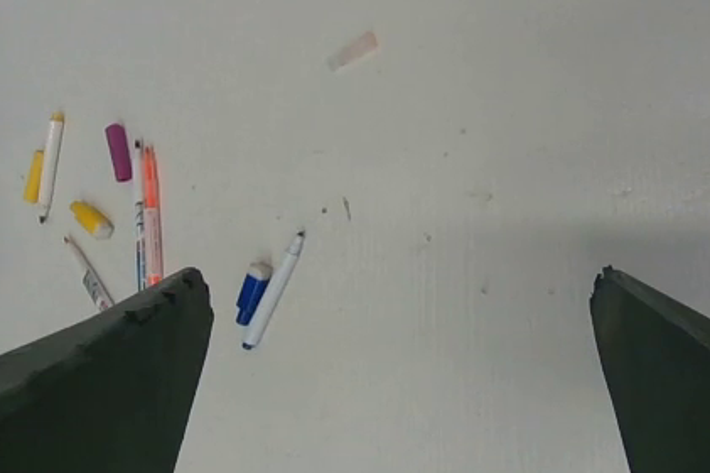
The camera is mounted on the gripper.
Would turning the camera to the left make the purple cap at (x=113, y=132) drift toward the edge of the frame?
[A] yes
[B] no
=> [B] no
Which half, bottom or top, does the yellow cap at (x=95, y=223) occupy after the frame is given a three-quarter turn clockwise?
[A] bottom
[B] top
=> [A] bottom
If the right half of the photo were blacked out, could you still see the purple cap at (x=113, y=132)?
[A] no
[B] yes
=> [B] yes
